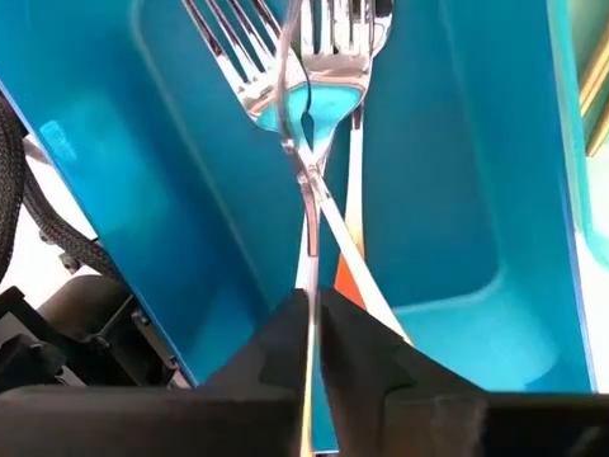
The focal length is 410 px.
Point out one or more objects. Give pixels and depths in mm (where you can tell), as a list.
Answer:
- orange-handled fork [308, 191]
- blue bin [179, 191]: 173 mm

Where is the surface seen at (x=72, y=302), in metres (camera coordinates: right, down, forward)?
(-0.082, 0.026, 0.138)

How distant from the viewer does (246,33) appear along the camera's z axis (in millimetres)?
145

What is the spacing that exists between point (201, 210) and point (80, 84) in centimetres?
7.0

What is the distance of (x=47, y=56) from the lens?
0.123m

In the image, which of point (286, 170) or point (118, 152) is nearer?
point (118, 152)

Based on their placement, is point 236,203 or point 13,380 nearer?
point 13,380

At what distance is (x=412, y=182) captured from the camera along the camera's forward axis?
17.1 cm

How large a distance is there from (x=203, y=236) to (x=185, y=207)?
1.5cm

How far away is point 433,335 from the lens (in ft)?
0.624

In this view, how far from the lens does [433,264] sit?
188 millimetres

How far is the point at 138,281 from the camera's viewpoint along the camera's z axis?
14.0cm

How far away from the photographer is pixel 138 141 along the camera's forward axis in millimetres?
157

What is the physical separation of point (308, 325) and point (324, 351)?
0.040 feet

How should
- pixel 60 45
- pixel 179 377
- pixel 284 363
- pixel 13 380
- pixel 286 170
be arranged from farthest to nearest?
pixel 286 170 → pixel 179 377 → pixel 60 45 → pixel 13 380 → pixel 284 363

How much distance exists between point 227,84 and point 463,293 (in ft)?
0.455

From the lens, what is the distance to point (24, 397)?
1.27 inches

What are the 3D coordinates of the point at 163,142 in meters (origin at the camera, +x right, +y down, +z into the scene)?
(-0.060, -0.036, 0.169)
